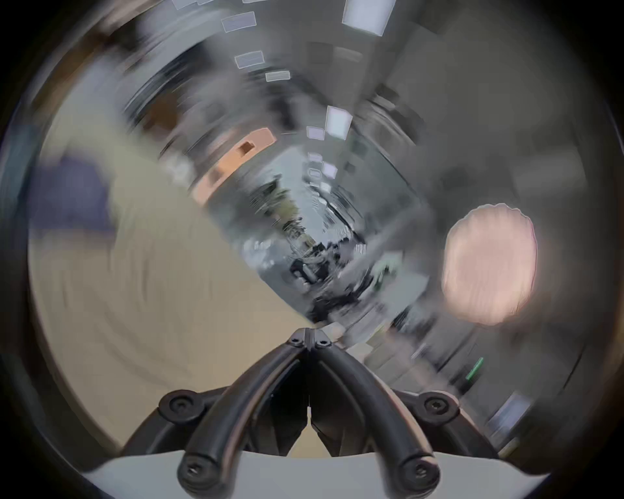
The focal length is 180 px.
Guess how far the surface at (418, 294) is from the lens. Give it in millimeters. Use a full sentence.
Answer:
From where the picture was taken, the surface at (418, 294) is about 2565 millimeters away.
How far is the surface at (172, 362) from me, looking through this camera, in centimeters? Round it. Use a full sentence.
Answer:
Relative to the camera, the surface at (172, 362) sits at a depth of 29 centimeters.
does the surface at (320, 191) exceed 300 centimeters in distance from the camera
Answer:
Yes
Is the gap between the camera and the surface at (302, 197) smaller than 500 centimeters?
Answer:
No
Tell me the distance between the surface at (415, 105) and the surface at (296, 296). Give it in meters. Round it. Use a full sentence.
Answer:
The vector from the surface at (415, 105) to the surface at (296, 296) has a length of 5.51 meters.
